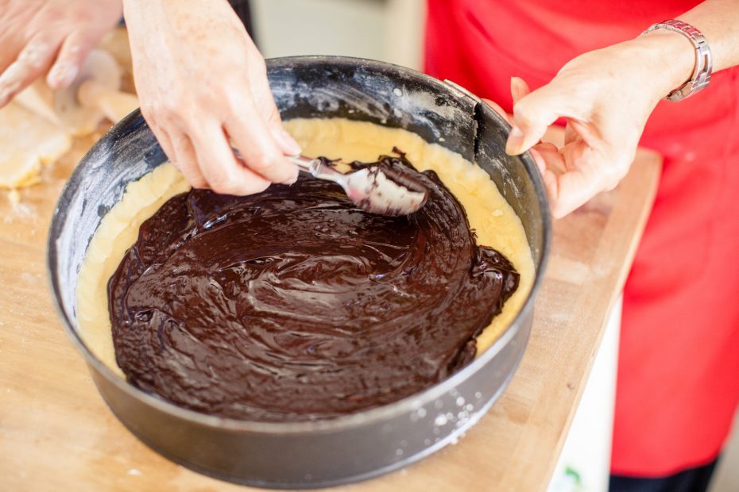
Check whether the rolling pin at <83, 97> lies at a greater depth than the metal spoon at <369, 188>. (yes/no) yes
Compute the norm of the vector from the metal spoon at <369, 188> to the rolling pin at <83, 97>. Around 23.4 cm, point to point.
Q: distance between the point at <241, 69> and the smeared chocolate on pan at <302, 299>? It's about 13.2 cm.
From this vantage point, how far off is the point at <450, 271>? About 58.8 cm from the camera.
Which lies at a shorter distance from the camera: the point at <94, 229> or the point at <241, 69>? The point at <241, 69> is closer.
